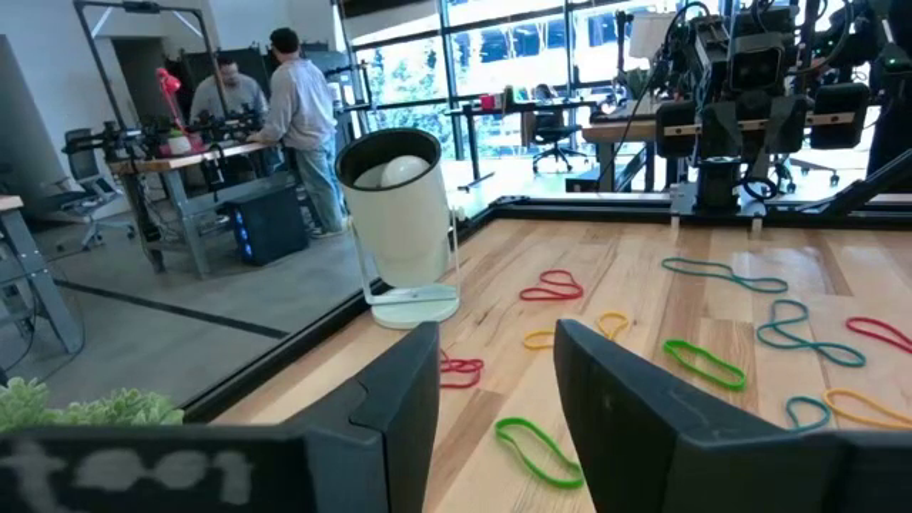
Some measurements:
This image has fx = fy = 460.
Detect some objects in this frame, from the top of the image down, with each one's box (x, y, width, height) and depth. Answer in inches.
office chair: [533, 111, 57, 63]; 149.1 in
white desk lamp: [336, 128, 124, 201]; 18.0 in
office chair: [44, 128, 91, 123]; 143.4 in
teal rubber band: [661, 258, 127, 36]; 19.8 in
red rubber band: [519, 269, 65, 32]; 21.4 in
teal rubber band: [757, 299, 109, 69]; 15.2 in
red rubber band: [440, 351, 44, 38]; 16.6 in

